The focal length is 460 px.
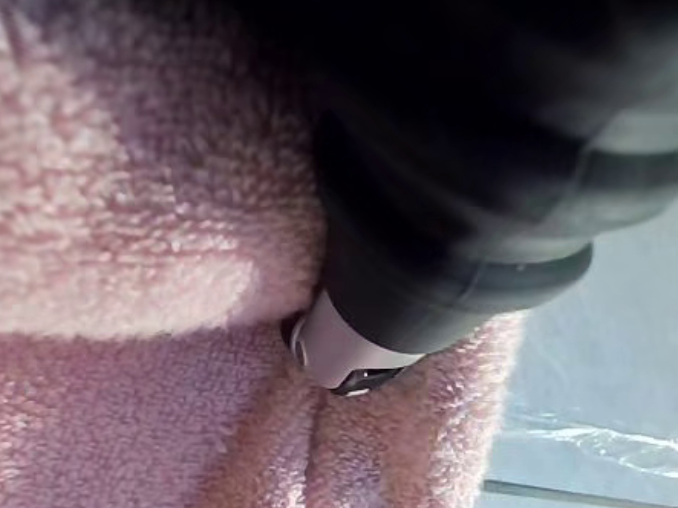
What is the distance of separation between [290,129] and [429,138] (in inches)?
1.27

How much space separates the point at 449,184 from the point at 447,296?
0.070 feet

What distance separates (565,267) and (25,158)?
91 millimetres

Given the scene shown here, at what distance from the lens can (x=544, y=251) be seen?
75mm

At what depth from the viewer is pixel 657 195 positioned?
7.0 centimetres

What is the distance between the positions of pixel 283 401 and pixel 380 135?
0.06 m

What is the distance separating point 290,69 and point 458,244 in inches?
1.75

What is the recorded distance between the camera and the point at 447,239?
7.3 centimetres

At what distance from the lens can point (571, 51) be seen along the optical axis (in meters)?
0.05

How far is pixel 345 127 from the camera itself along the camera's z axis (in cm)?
7.8

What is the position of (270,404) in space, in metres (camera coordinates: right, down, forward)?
(-0.016, 0.034, 0.102)

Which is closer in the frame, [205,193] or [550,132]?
[550,132]

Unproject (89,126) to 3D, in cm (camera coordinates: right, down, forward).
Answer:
(-3.8, -1.9, 7.2)

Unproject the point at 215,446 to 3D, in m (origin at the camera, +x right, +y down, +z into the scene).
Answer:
(-0.028, 0.043, 0.100)

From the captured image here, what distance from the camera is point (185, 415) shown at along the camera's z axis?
9.9 centimetres

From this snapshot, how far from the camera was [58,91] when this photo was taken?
0.07 metres

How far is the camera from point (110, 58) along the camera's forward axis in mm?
70

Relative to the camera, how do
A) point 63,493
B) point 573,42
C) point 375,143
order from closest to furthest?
1. point 573,42
2. point 375,143
3. point 63,493

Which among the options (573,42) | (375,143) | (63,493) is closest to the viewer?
(573,42)

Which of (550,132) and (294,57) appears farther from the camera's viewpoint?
(294,57)

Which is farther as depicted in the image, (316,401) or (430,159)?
(316,401)

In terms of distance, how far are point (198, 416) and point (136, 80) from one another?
0.07 meters

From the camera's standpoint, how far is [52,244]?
8.0 centimetres
